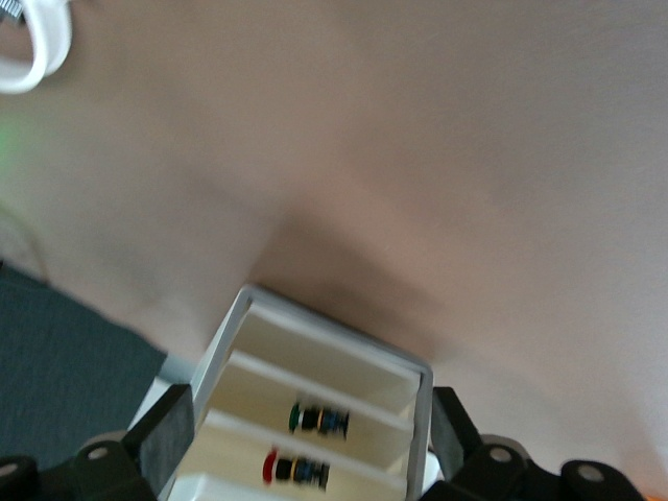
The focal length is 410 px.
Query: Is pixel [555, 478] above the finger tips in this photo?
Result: nope
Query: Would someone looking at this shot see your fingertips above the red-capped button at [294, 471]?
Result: yep
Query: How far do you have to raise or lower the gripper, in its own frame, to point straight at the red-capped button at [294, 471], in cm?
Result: down 22.7 centimetres
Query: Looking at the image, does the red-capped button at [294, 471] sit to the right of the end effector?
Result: nope
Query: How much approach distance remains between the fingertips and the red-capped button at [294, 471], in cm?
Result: 30.3 centimetres
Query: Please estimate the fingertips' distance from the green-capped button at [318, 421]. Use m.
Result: 0.398 metres
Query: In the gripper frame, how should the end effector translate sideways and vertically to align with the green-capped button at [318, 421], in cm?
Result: left 1.5 centimetres, down 18.7 centimetres
